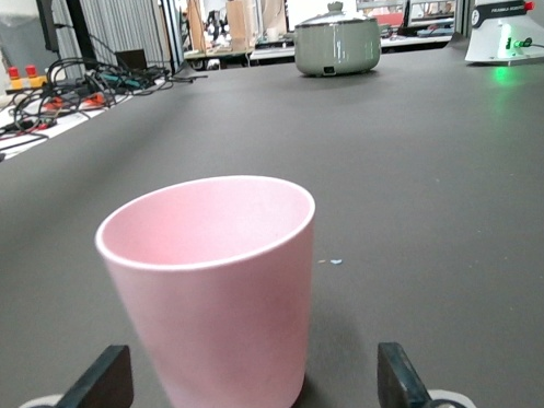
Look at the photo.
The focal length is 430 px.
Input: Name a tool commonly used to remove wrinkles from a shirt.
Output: a clothes iron
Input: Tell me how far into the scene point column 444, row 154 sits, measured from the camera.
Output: about 445 mm
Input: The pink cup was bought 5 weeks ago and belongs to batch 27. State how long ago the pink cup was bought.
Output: 5 weeks ago
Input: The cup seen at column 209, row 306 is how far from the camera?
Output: about 123 mm
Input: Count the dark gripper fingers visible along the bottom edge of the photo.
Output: two
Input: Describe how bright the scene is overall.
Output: fairly bright, evenly lit
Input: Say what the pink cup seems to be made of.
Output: The pink cup seems to be made of plastic.
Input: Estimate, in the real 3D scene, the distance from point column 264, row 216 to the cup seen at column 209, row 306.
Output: about 60 mm
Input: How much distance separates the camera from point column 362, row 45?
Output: about 1162 mm
